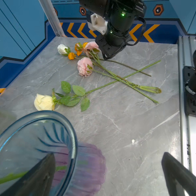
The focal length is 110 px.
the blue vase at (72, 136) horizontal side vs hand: left
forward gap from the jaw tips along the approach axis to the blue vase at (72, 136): 1.0 inches
